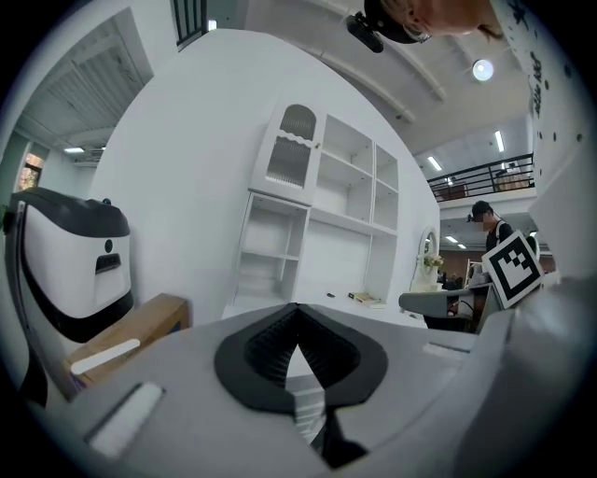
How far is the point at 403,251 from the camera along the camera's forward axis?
1.245 metres

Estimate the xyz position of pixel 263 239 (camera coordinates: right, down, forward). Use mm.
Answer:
(-200, 19, 813)

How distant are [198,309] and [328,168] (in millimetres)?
1142

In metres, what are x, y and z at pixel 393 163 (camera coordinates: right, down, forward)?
(0.774, -0.586, 0.934)

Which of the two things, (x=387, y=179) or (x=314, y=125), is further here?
(x=387, y=179)

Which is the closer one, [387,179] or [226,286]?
[226,286]

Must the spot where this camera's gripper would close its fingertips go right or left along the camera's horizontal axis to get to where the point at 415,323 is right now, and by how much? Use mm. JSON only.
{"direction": "right", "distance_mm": 638}

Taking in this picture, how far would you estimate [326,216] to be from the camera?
752 mm

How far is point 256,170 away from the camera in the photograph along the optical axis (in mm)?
548

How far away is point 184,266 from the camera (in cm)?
63.6

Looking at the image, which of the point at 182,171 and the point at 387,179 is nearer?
the point at 182,171

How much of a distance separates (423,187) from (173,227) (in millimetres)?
2677

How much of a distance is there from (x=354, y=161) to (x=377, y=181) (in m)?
0.313

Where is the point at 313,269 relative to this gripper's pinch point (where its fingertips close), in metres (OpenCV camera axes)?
(0.100, 0.166, 0.799)

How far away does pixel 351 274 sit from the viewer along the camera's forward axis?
1009 millimetres

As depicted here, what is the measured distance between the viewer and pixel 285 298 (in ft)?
2.240

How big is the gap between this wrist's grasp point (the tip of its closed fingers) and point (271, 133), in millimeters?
724

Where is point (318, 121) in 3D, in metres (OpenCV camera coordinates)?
(0.118, -0.642, 0.655)

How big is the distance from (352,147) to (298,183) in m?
0.683

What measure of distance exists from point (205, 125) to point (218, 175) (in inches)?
15.27

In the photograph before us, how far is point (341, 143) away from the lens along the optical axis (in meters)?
0.919

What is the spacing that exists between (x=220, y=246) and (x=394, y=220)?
113.5 centimetres

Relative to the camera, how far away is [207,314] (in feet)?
2.170

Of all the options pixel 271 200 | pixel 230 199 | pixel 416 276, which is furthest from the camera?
pixel 416 276

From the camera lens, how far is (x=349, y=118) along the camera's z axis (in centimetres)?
104.6

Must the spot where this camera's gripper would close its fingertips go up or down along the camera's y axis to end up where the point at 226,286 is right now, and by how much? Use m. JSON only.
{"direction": "down", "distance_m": 0.224}

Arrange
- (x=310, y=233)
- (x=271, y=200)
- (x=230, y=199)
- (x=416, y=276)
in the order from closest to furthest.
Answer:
(x=271, y=200) < (x=230, y=199) < (x=310, y=233) < (x=416, y=276)
